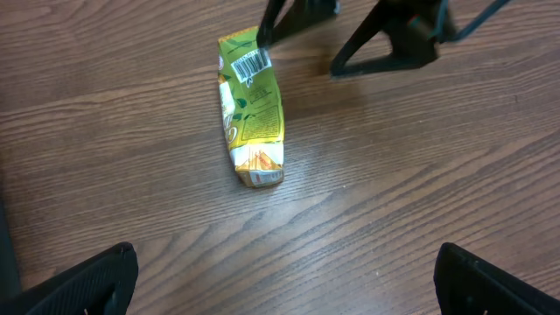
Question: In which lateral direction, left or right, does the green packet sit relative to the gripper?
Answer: left

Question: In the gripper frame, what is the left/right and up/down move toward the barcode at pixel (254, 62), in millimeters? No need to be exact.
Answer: 22 mm left and 39 mm up

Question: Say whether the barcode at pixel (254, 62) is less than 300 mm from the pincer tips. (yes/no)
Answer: yes

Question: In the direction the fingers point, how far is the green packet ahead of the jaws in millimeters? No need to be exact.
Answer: 168 mm

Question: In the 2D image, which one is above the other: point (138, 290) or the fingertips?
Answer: the fingertips

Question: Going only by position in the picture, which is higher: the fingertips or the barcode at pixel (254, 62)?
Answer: the barcode at pixel (254, 62)

